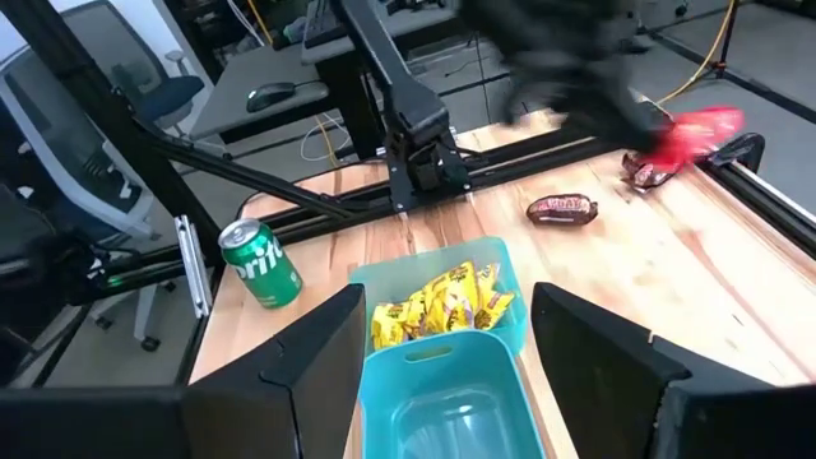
(1) tcp to the teal bin at pixel (443, 397) along the approach axis, how far
Answer in m.
Solution: About 0.233 m
(2) Which way in the onboard image, up or down, gets the tool pointing at the teal bin at pixel (443, 397)?
Solution: Down
(3) left shift needed to align gripper with the green can? (Y/N)
Solution: Y
